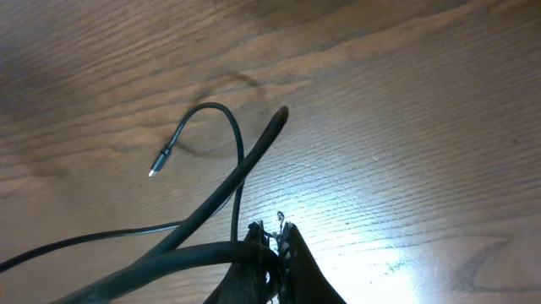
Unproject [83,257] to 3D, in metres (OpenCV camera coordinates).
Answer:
(-0.212, 0.123, 0.311)

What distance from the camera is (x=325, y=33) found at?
8.73 inches

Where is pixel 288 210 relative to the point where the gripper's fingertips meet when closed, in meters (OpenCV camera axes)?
(0.020, 0.021, 0.162)

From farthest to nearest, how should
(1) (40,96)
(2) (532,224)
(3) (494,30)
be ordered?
(1) (40,96)
(2) (532,224)
(3) (494,30)

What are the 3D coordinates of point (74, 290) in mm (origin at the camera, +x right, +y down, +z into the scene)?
(-229, 166, 323)

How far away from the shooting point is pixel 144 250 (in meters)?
0.29

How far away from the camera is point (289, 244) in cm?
8.3

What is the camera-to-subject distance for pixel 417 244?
0.794 ft

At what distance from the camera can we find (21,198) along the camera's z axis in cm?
31.0

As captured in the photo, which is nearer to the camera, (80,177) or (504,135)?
(504,135)

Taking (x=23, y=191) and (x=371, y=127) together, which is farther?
(x=23, y=191)

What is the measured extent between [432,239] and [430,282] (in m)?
0.04

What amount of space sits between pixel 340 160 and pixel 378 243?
8.5cm

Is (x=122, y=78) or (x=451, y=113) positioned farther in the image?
(x=122, y=78)

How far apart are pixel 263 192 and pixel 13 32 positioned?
294 mm

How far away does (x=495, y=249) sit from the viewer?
0.758ft

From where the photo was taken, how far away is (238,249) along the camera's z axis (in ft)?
0.24

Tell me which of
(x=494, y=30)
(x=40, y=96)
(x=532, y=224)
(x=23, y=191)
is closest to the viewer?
(x=494, y=30)

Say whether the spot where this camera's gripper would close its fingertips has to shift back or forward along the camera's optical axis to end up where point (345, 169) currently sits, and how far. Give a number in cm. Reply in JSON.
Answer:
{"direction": "forward", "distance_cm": 14.6}

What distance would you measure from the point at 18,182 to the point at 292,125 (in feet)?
1.03

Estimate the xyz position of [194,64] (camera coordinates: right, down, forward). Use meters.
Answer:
(-0.065, -0.077, 0.245)

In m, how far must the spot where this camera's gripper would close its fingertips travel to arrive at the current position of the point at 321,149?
0.16

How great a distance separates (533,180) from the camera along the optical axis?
8.49 inches

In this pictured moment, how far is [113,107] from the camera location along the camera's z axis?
268 mm

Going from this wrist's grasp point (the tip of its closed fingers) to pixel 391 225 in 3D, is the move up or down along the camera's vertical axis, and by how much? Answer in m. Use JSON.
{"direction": "down", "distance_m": 0.031}

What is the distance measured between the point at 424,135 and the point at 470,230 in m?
0.09

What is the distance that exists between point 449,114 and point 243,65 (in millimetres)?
173
